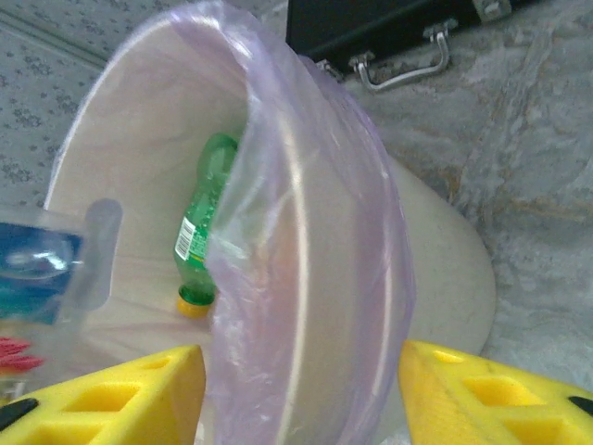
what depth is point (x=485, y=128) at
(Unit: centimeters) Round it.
36 centimeters.
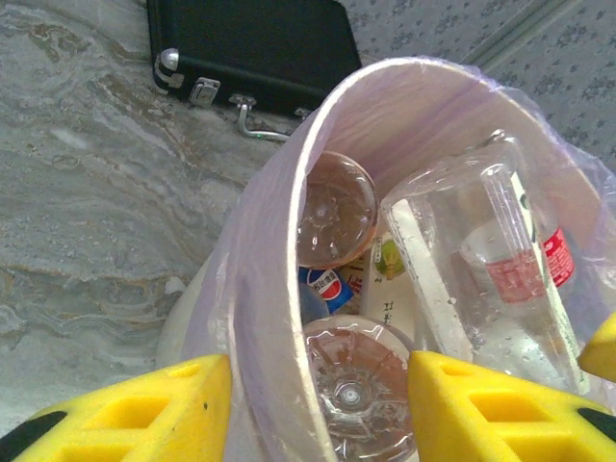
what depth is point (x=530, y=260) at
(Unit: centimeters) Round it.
17 centimeters.
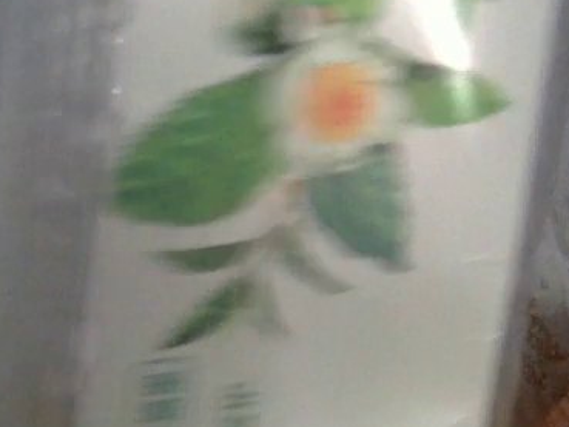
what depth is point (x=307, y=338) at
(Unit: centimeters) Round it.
7 centimeters.
